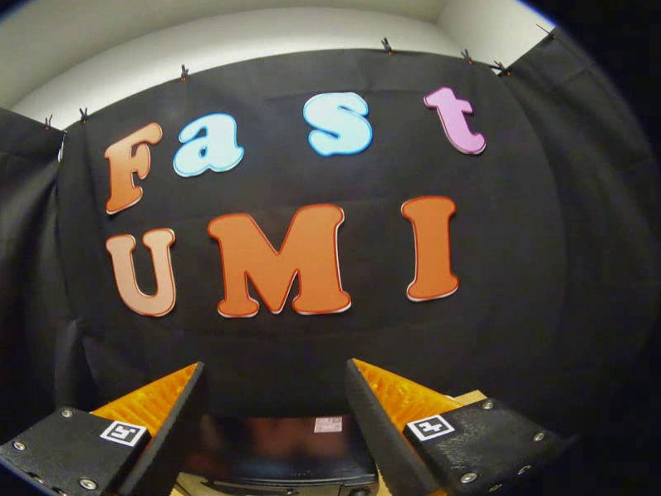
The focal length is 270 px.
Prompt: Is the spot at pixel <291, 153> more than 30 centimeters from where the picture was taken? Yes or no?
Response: Yes.

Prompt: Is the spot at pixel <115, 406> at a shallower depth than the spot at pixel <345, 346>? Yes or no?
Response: Yes.

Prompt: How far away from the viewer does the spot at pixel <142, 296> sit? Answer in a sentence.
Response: The depth is 69.3 centimeters.

